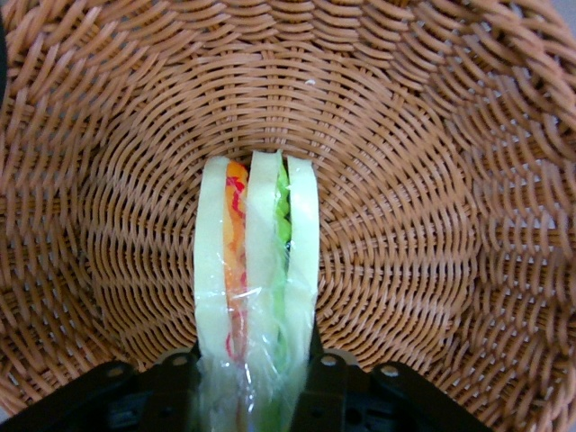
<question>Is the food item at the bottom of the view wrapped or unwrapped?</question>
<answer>It is wrapped in clear film.</answer>
<question>The sandwich located at (x=256, y=251) is how far from the camera?</question>
<answer>About 0.135 metres.</answer>
<question>distance camera point (x=538, y=209)</question>
<answer>About 0.152 metres.</answer>
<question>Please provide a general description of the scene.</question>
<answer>The photo looks down into a round, brown woven basket that fills nearly the whole view. A sandwich in clear wrapping, with pale bread and layers of orange, red and green filling, is positioned between the black jaws of a gripper at the bottom edge.</answer>
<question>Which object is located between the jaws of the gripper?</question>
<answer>The wrapped sandwich is between the jaws of the gripper.</answer>
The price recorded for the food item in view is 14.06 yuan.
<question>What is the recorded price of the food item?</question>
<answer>The recorded price of the food item is 14.06 yuan.</answer>
